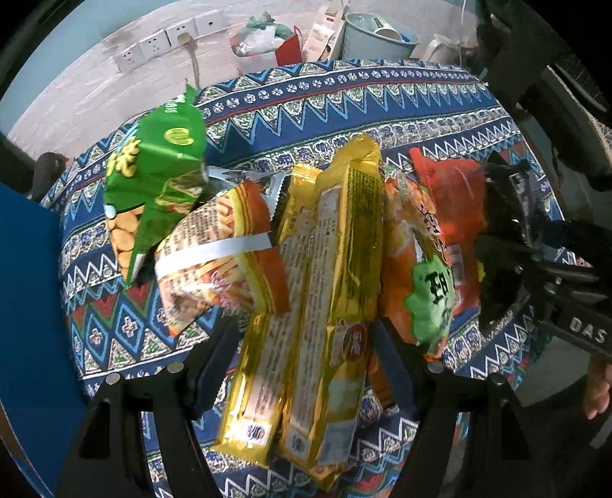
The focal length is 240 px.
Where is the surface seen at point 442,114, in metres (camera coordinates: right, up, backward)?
(0.175, 0.179, -0.217)

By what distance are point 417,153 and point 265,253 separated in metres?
0.180

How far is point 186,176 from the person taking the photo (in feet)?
0.347

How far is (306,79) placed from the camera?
0.194 meters

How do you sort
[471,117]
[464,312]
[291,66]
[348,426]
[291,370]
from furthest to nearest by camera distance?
[471,117] > [291,66] > [464,312] > [291,370] > [348,426]

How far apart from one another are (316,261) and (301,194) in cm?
5.8

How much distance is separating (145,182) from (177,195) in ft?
0.082

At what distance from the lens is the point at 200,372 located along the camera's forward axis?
0.070m

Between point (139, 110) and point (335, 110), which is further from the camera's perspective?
point (139, 110)

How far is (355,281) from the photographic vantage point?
111 mm

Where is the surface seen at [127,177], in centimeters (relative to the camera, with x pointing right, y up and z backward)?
(-9.4, 4.2, -9.3)

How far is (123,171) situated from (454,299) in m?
0.209

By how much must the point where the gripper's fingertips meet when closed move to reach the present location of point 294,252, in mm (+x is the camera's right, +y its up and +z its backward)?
(-6, 38, -9)

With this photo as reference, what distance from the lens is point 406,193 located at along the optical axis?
137 millimetres

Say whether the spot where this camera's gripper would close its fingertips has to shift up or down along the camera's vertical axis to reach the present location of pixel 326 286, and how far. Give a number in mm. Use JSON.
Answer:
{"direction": "up", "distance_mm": 21}

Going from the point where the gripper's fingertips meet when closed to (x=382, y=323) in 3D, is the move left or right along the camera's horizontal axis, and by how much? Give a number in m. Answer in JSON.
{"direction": "right", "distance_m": 0.036}

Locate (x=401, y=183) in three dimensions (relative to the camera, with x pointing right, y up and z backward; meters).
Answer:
(0.063, 0.048, -0.139)

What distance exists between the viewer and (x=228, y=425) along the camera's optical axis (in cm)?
11.2

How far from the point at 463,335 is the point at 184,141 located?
234mm

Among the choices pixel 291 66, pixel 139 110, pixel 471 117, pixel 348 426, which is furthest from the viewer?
pixel 139 110

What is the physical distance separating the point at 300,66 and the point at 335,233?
20.9 cm

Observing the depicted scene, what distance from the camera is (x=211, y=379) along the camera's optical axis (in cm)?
7.4

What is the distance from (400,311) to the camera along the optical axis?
119 mm

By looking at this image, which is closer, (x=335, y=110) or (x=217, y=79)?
(x=335, y=110)

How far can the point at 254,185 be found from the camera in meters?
0.146

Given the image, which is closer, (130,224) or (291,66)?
(130,224)

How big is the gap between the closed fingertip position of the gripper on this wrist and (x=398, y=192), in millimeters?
96
